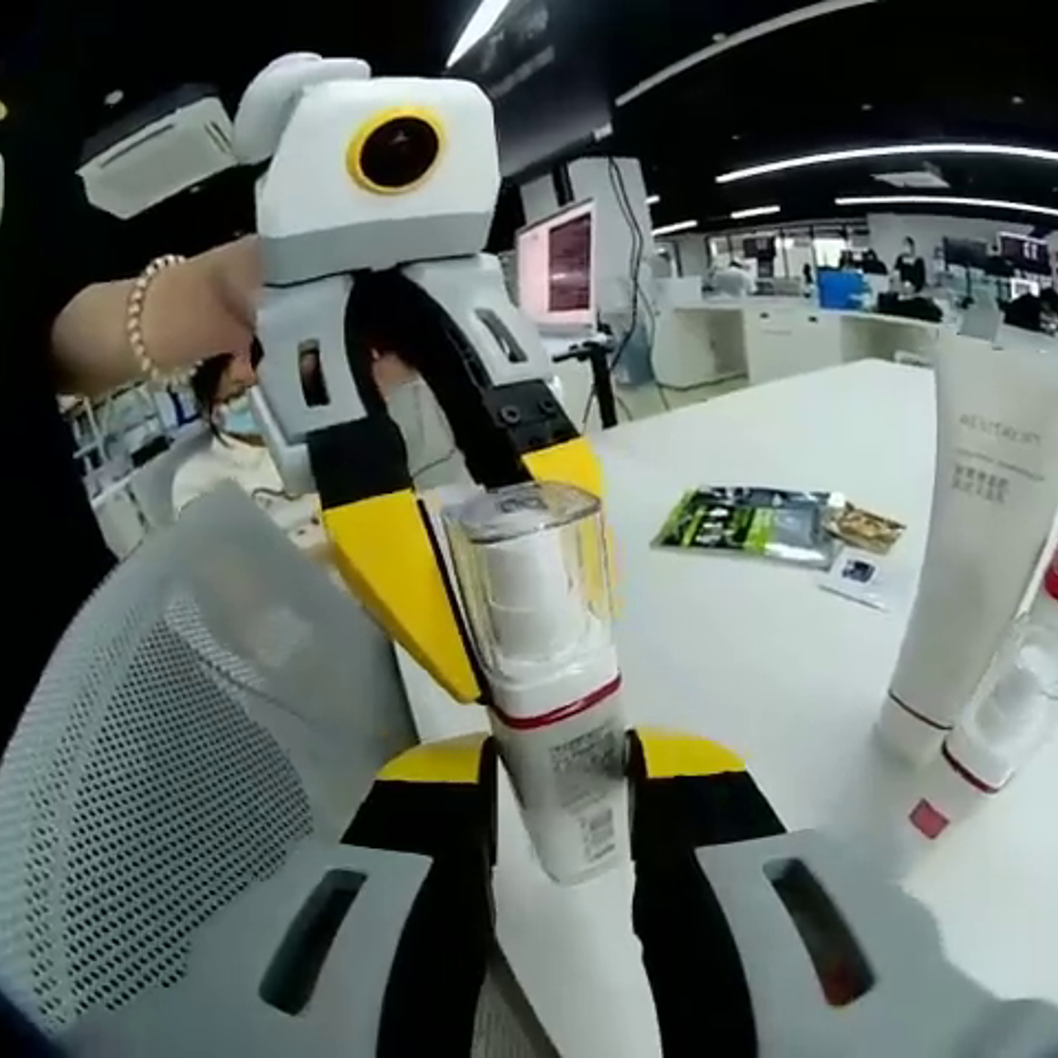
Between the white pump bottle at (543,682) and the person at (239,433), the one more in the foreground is the white pump bottle.
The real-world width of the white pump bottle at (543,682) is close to 3 centimetres.
